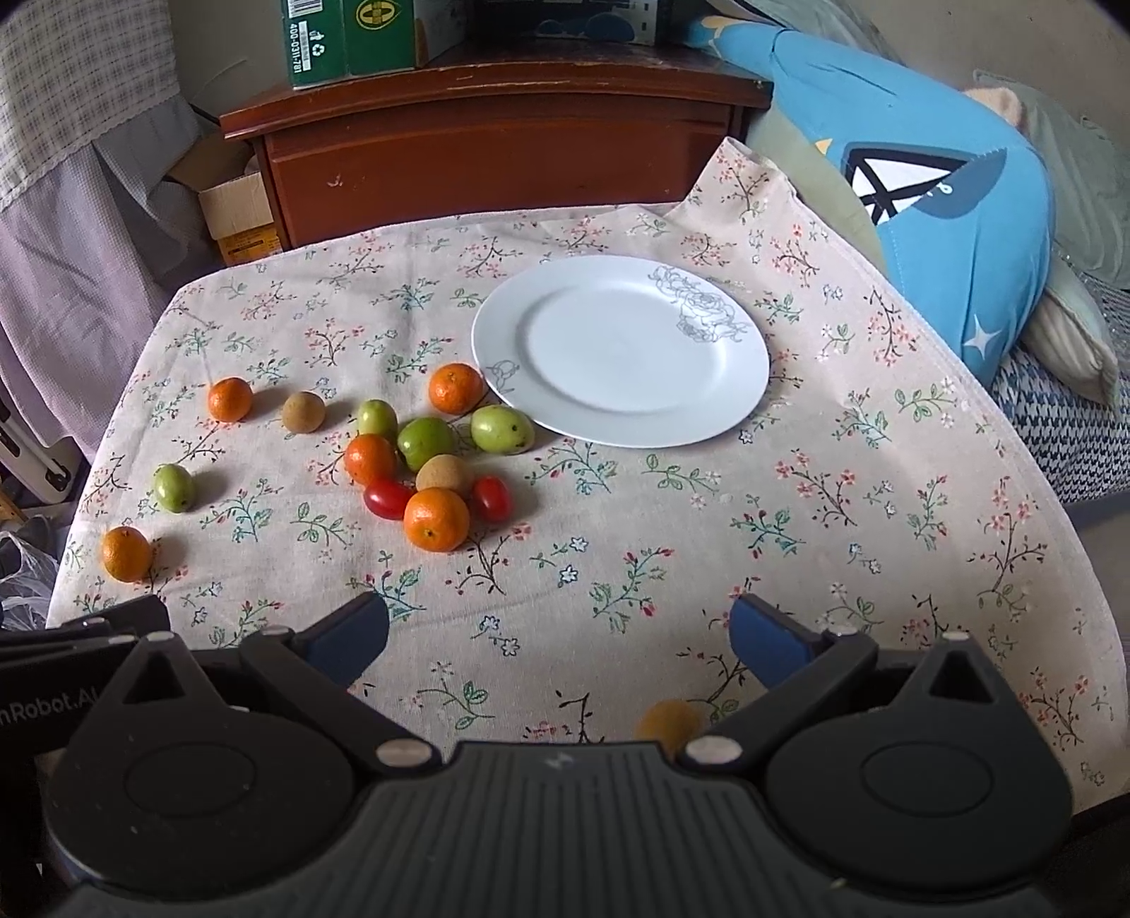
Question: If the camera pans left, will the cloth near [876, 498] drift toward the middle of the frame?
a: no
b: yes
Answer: a

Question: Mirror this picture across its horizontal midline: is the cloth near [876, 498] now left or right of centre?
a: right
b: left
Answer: a

